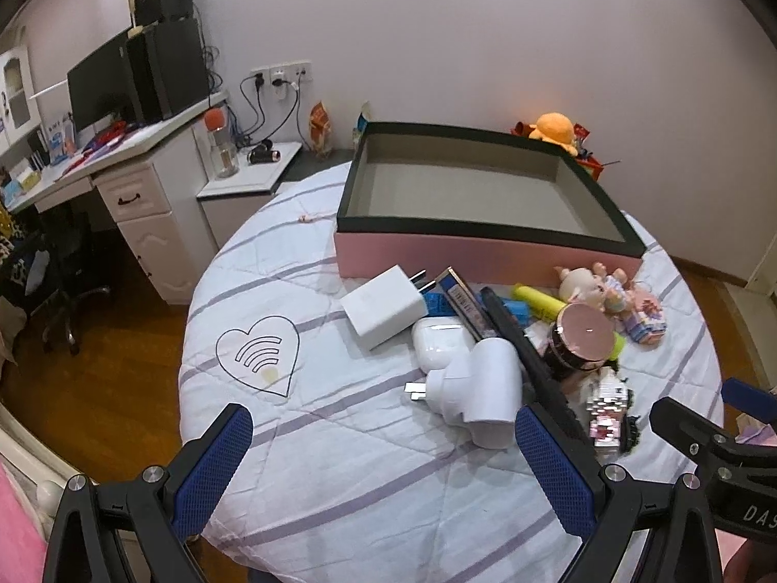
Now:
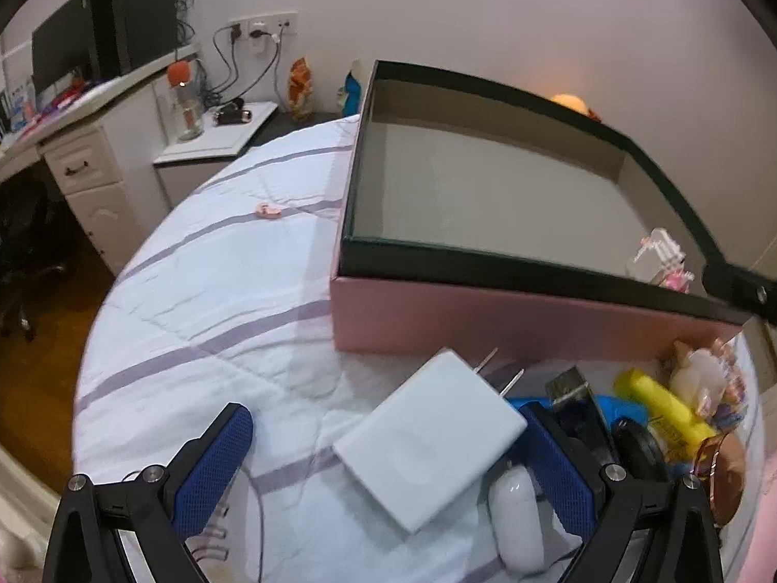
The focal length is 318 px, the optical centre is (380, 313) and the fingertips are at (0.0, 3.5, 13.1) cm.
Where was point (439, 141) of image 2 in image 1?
[416, 171]
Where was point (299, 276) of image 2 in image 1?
[323, 247]
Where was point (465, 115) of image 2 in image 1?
[433, 151]
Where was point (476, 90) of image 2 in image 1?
[443, 134]
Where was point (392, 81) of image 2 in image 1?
[379, 134]
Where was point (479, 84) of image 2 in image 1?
[445, 130]
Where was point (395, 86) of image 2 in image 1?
[382, 138]
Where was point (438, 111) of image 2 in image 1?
[413, 151]
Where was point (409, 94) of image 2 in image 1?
[392, 142]
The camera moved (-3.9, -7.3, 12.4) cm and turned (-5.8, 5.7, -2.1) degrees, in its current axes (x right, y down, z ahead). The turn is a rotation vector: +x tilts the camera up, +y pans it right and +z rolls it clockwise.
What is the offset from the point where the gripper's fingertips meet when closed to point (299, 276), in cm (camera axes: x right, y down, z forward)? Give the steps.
Match in image 1: (323, 247)
Lens distortion: small
Without the rotation = (323, 247) rotated by (5.8, -5.7, 2.1) degrees = (291, 208)
Parallax in y = 208 - 276 = -68 px
Pixels from centre = 208 - 313 = -105 px
Depth = (focal length * move down - pixels from centre * move ahead) / parallax = (318 * (-7.3) - (-105) * 12.4) / (-68) = (-2321.4 - (-1302)) / (-68) = -1019.4 / (-68) = 15.0 cm
Right of the camera = (x - centre x) * depth / focal length = (299 - 380) * 15.0 / 318 = -3.8 cm
Down from the camera = (y - centre y) * depth / focal length = (276 - 313) * 15.0 / 318 = -1.7 cm
From the fingertips = (right, down, depth) - fingertips = (-3.8, -1.7, 15.0) - (0.0, 3.5, 13.1) = (-3.8, -5.2, 1.9) cm
Is that point where the fingertips would close? no
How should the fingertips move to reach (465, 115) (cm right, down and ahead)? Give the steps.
Match in image 1: (433, 151)
Lens distortion: too large to triangulate
Estimated depth ≈ 24.0 cm
Right of the camera ≈ 7.7 cm
Down from the camera ≈ -18.0 cm
From the fingertips = (right, down, depth) - fingertips = (7.7, -18.0, 24.0) - (0.0, 3.5, 13.1) = (7.7, -21.5, 10.9) cm
Is that point where the fingertips would close? no
